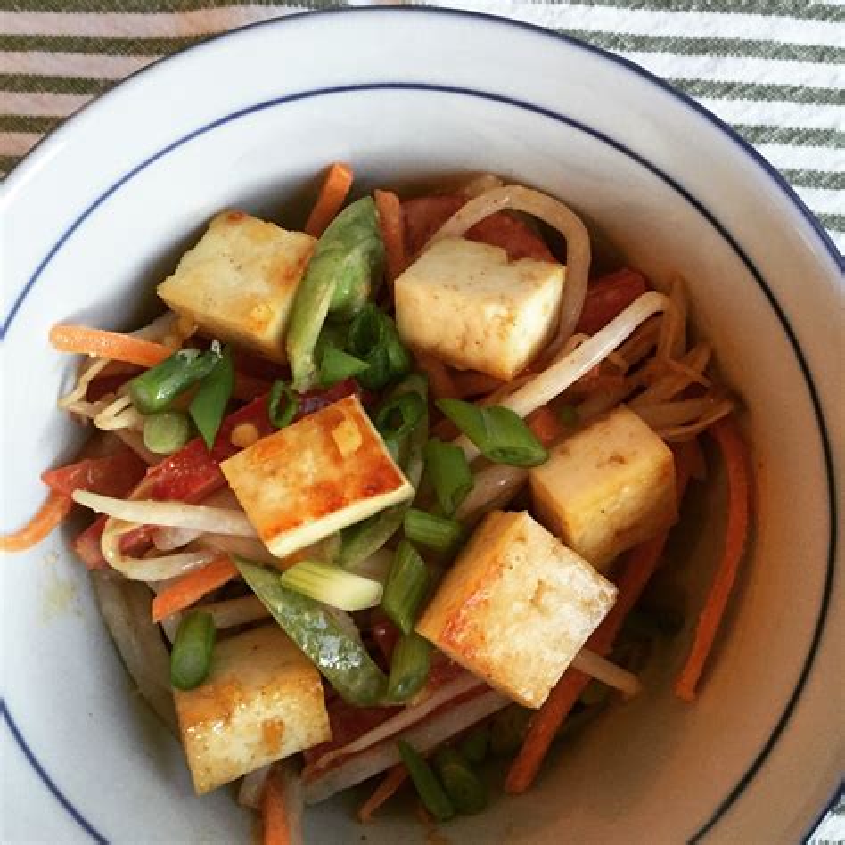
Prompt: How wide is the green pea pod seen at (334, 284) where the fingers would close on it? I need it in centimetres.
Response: It's about 1.0 centimetres across.

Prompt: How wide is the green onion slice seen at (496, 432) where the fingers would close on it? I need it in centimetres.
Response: It's about 0.8 centimetres across.

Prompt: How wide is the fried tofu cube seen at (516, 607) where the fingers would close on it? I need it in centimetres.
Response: It's about 2.2 centimetres across.

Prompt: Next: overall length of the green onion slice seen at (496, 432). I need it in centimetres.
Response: Best guess, 1.8 centimetres.

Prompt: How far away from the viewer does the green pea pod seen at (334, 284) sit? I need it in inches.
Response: Close to 10.2 inches.

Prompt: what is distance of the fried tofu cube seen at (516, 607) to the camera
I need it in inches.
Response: 10.0 inches, roughly.

